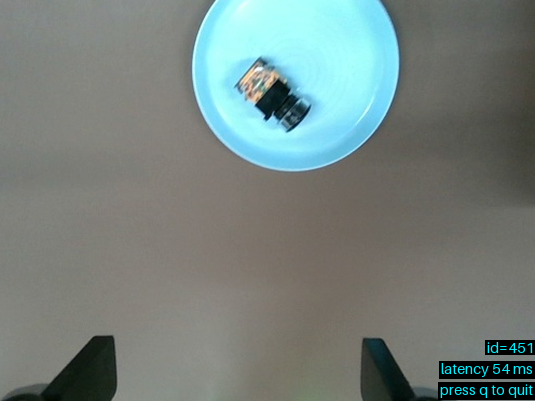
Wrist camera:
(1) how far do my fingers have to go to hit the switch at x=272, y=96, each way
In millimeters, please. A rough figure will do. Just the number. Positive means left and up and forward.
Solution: -17, 139, 224
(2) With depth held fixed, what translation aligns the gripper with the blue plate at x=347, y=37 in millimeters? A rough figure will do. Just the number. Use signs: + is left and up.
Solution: -85, 192
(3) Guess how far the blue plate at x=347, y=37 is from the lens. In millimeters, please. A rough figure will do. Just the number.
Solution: 374
